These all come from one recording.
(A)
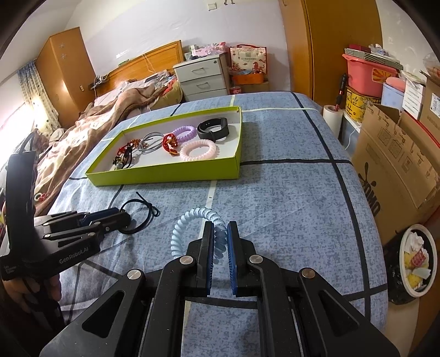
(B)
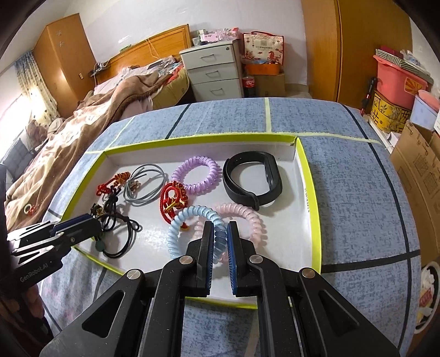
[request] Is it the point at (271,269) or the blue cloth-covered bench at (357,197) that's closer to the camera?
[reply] The point at (271,269)
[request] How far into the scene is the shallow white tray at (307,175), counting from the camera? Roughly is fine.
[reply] ~5 inches
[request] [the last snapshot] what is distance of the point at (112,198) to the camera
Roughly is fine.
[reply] ~7 inches
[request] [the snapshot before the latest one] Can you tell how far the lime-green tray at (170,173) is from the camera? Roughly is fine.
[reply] ~8 inches
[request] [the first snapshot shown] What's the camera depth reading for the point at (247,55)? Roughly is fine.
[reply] ~48 inches
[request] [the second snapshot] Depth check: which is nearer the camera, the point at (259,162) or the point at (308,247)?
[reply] The point at (308,247)
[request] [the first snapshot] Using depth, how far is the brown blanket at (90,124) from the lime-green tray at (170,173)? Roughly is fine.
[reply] ~51 inches
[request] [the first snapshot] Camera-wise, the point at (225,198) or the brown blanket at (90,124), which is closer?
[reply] The point at (225,198)
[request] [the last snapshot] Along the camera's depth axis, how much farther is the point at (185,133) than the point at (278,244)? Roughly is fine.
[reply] ~5 inches
